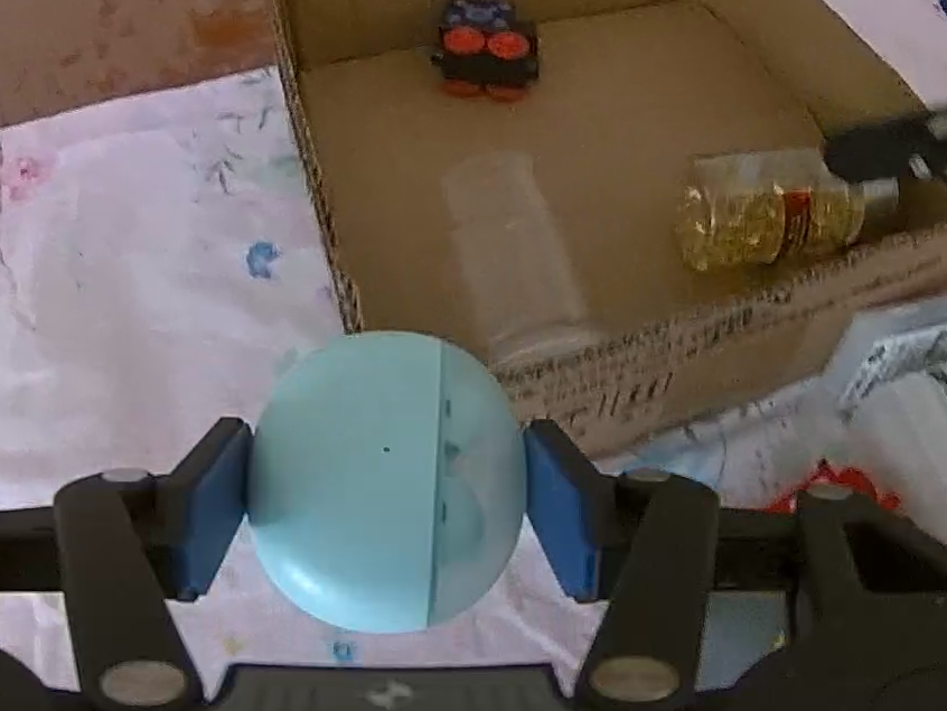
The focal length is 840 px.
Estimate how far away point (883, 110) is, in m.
0.31
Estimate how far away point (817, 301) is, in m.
0.25
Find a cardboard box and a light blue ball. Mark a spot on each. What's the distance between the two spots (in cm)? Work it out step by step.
Cardboard box: at (680, 373), depth ≈ 25.4 cm
Light blue ball: at (388, 485), depth ≈ 13.2 cm
Offset across the image ≈ 9.4 cm
Depth offset = 25.4 - 13.2 = 12.2 cm
Total distance = sqrt(offset across the image^2 + depth offset^2) = sqrt(9.4^2 + 12.2^2) = 15.4 cm
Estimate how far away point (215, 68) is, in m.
0.46
